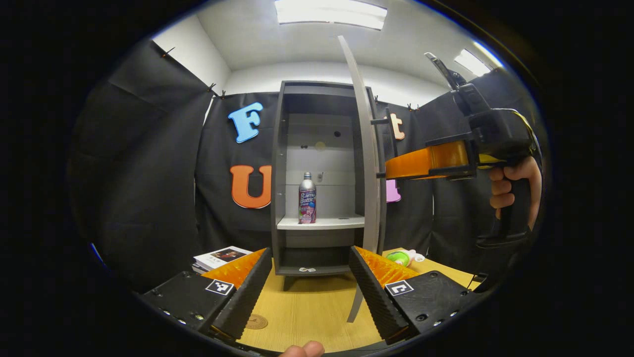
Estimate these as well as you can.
<question>Check whether the distance from the camera to point column 286, row 117 exceeds 0.4 m.
A. No B. Yes</question>
<answer>B</answer>
<question>Between point column 399, row 239 and point column 319, row 99, which is nearer the lens?
A. point column 319, row 99 B. point column 399, row 239</question>
<answer>A</answer>
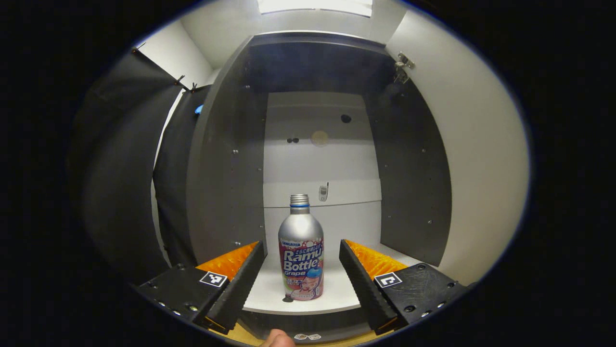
<question>Check whether the distance from the camera to point column 418, row 97 exceeds 0.4 m.
A. No B. Yes</question>
<answer>A</answer>
<question>Between point column 404, row 273 and point column 225, row 112, which is nearer the lens?
A. point column 225, row 112 B. point column 404, row 273</question>
<answer>B</answer>
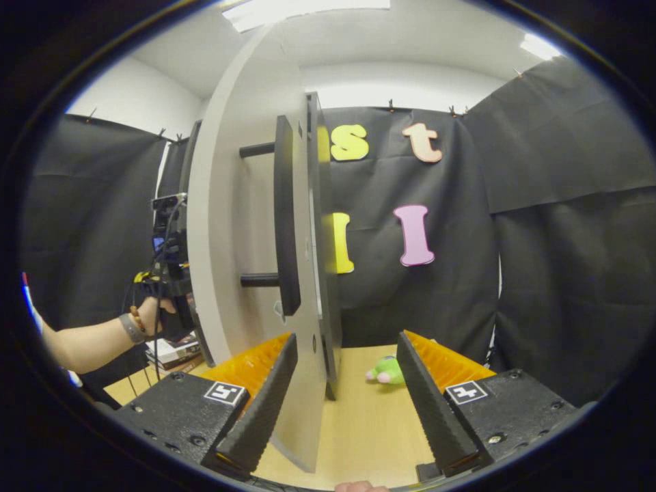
<question>Check whether the distance from the camera to point column 282, row 257 exceeds 0.073 m.
A. No B. Yes</question>
<answer>B</answer>
<question>Between point column 468, row 225 and point column 210, row 201, which is nearer the lens?
A. point column 468, row 225 B. point column 210, row 201</question>
<answer>B</answer>
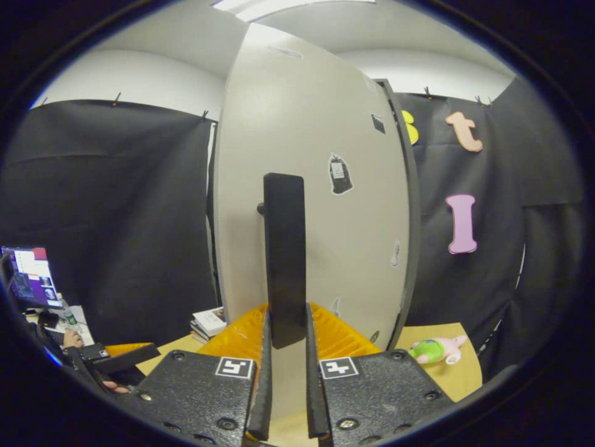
<question>Check whether the distance from the camera to point column 246, row 293 exceeds 0.08 m.
A. No B. Yes</question>
<answer>B</answer>
<question>Between point column 368, row 138 and point column 323, row 240, which is nearer the lens?
A. point column 368, row 138 B. point column 323, row 240</question>
<answer>B</answer>
